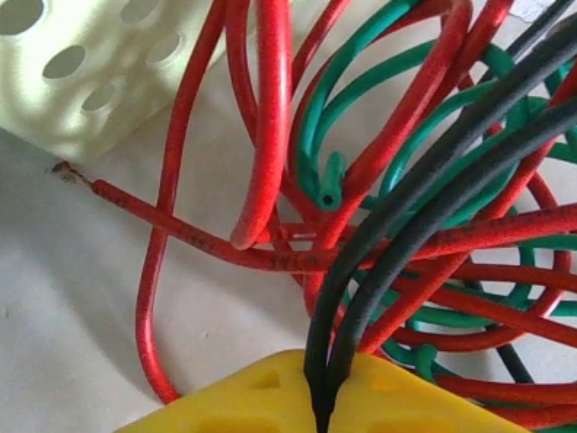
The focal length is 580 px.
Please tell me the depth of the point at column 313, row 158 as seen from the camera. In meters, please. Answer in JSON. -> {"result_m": 0.109}
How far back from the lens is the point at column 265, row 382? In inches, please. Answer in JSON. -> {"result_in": 3.3}
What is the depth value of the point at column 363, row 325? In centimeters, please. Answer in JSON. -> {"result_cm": 7.7}
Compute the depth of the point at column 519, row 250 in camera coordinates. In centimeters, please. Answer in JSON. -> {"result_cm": 10.9}
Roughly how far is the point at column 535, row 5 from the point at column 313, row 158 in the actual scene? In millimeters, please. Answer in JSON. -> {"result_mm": 68}
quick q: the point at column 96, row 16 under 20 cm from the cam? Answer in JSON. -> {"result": true}
